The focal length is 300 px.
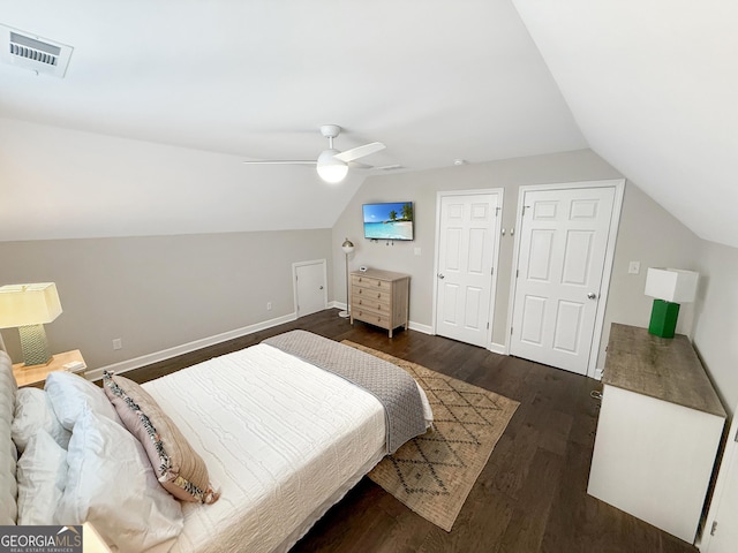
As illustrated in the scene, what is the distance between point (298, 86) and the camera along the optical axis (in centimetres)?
161

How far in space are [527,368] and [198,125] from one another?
12.8 ft

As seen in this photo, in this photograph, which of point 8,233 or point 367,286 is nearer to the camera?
point 8,233

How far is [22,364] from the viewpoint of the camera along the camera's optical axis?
87.8 inches

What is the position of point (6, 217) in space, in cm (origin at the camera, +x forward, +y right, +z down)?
(242, -294, -48)

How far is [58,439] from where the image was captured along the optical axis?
4.08 ft

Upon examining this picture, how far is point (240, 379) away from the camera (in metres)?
2.12

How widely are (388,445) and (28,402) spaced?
185cm

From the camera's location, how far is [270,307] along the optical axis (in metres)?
4.64

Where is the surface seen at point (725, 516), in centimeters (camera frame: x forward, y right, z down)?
(135, 162, 109)

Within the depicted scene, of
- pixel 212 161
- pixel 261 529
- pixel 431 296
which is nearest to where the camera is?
pixel 261 529

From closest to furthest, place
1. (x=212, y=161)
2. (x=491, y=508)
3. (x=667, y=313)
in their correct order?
1. (x=491, y=508)
2. (x=667, y=313)
3. (x=212, y=161)

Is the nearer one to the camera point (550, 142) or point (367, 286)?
point (550, 142)

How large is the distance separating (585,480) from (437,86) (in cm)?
261

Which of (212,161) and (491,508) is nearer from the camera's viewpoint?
(491,508)

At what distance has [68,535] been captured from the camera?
0.70 m

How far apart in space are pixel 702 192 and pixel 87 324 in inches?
188

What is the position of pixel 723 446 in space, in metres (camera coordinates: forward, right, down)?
(1.56, 1.86, 0.89)

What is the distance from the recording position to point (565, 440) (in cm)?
230

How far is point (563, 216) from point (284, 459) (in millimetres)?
3305

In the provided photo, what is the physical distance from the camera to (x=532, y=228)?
3.30 m

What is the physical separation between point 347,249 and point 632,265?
11.6ft

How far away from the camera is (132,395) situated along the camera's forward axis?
1.53 m
